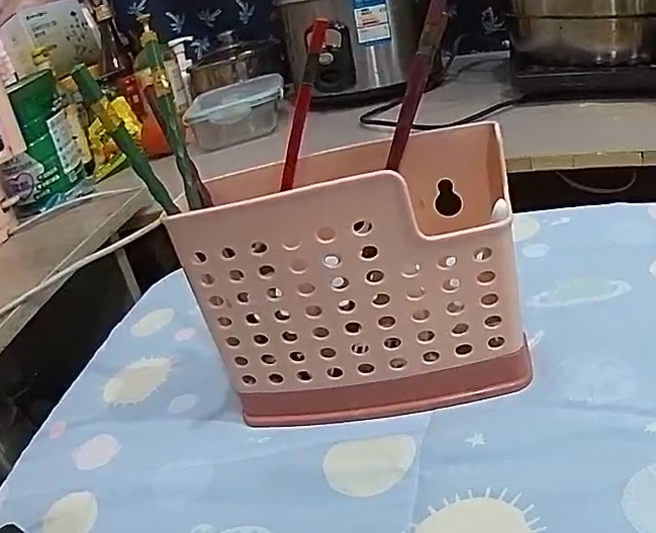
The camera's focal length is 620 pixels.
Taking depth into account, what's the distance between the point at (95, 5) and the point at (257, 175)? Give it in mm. 1156 mm
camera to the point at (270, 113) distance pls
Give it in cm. 90.6 cm
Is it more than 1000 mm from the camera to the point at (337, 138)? no
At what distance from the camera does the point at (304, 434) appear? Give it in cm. 36.6 cm
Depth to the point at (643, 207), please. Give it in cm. 52.2 cm
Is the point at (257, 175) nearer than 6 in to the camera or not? no
